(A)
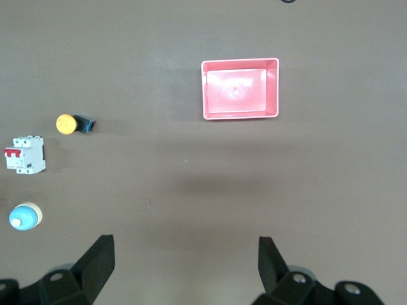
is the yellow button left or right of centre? left
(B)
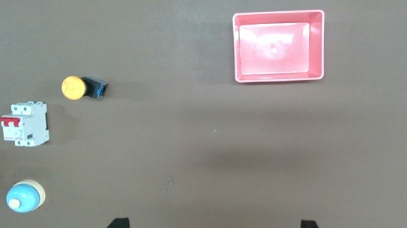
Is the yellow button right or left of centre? left
